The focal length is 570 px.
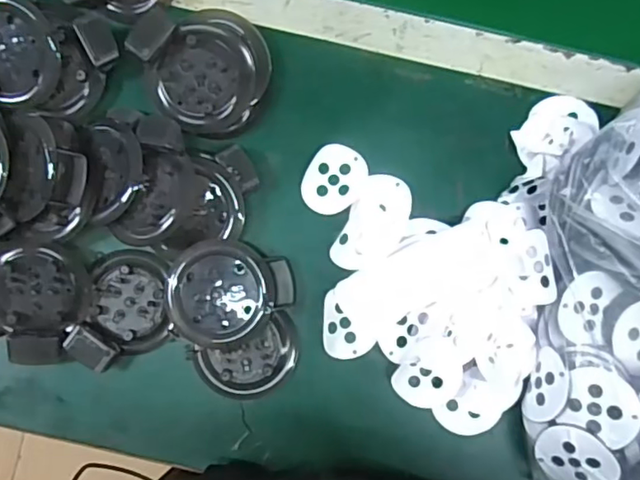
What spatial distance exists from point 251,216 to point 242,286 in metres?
0.067

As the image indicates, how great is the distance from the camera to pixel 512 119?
20.46 inches

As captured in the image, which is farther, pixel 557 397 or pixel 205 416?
pixel 205 416

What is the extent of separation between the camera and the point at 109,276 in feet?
1.614

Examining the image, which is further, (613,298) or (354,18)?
(354,18)

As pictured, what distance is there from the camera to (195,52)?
1.580 ft

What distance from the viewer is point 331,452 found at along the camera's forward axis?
0.502m

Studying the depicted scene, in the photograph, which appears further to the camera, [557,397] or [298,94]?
[298,94]

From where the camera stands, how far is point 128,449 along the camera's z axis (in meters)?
0.497

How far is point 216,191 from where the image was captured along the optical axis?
481mm

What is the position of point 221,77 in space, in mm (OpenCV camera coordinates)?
(-83, -136, 484)

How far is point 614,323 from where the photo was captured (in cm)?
46.3

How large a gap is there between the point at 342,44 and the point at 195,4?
5.41 inches

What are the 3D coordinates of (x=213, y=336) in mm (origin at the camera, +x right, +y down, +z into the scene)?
(-90, 82, 478)

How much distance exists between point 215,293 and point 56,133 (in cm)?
18.6

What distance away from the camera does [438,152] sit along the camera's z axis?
20.17 inches

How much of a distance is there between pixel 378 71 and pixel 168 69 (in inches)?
7.08

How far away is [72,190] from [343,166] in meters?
0.232

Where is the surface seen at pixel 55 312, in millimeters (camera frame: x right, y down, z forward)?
(-227, 63, 482)

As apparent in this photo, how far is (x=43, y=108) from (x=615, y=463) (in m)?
0.546

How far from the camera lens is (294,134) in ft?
1.695
